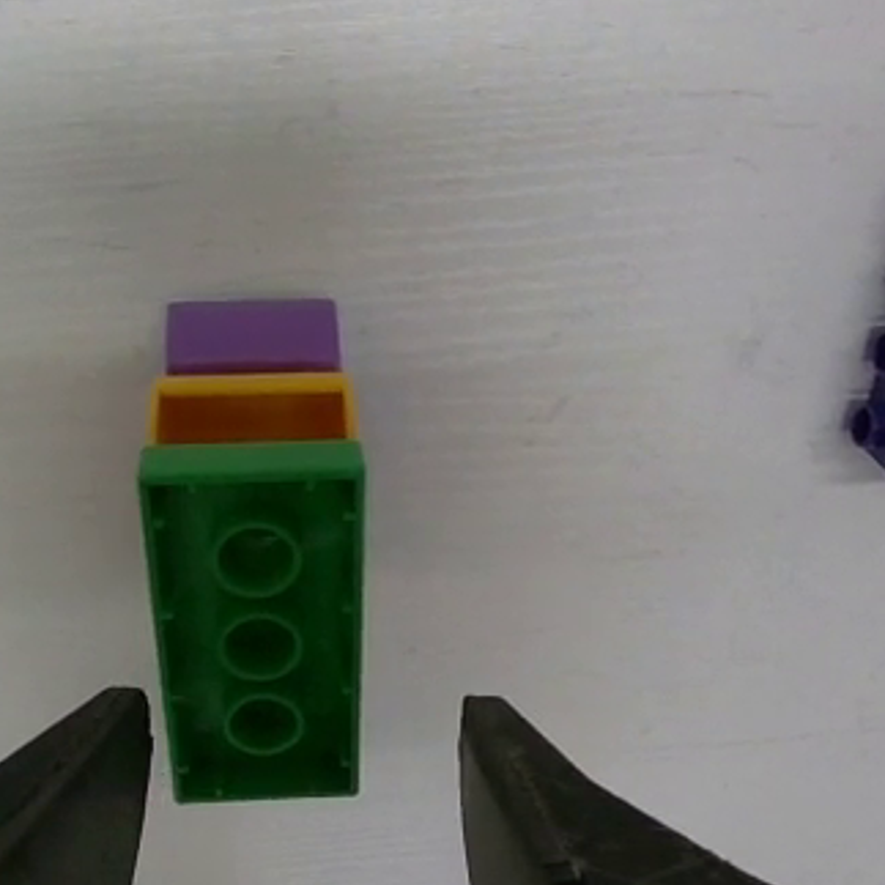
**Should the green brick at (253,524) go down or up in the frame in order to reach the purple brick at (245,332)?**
up

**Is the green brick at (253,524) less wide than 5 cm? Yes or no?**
yes

